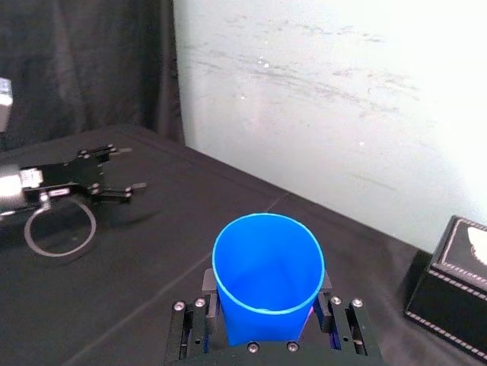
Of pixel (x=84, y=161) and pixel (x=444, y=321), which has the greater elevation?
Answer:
pixel (x=84, y=161)
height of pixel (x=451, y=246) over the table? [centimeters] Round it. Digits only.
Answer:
10
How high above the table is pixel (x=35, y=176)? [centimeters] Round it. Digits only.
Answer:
12
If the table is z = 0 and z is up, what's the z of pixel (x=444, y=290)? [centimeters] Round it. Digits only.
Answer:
7
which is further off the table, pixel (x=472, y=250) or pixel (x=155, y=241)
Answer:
pixel (x=472, y=250)
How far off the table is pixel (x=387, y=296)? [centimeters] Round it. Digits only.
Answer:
0
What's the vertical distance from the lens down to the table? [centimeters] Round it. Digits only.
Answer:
32
